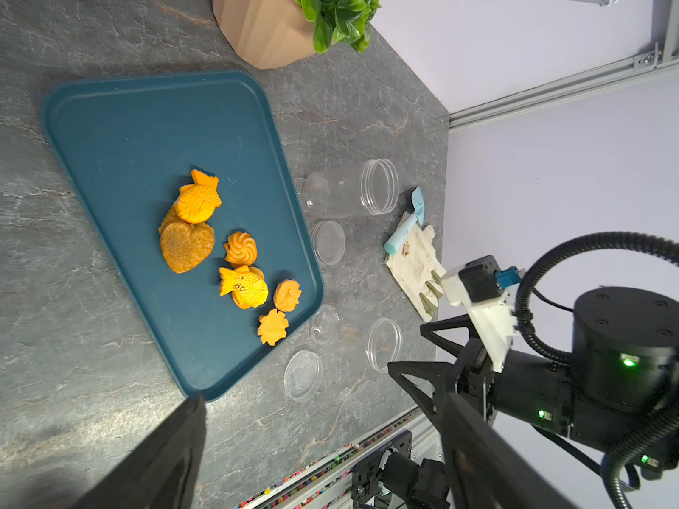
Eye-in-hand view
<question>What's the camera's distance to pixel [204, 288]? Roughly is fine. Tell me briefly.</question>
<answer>30 cm or so.</answer>
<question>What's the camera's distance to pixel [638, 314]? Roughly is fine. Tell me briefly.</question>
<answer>18 cm or so.</answer>
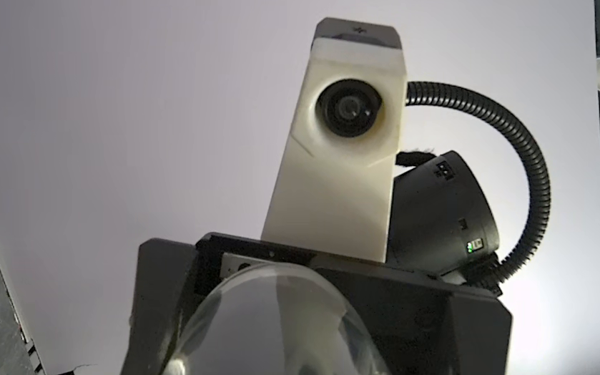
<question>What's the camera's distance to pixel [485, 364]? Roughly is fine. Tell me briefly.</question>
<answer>14 cm or so.</answer>
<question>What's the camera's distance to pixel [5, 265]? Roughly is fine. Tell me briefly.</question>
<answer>71 cm or so.</answer>
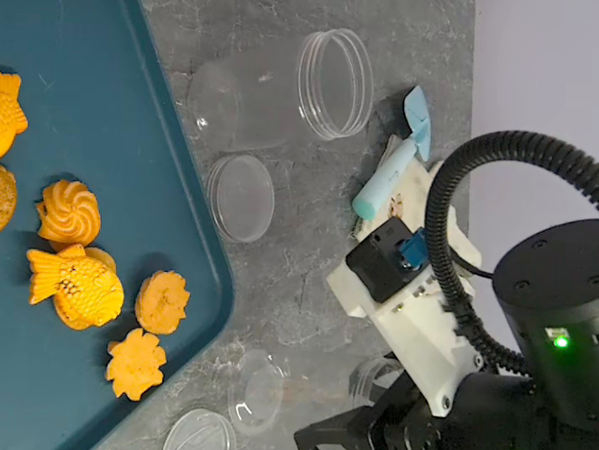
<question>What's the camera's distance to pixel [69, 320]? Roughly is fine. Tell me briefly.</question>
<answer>32 cm or so.</answer>
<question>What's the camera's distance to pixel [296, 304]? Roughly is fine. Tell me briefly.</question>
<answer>50 cm or so.</answer>
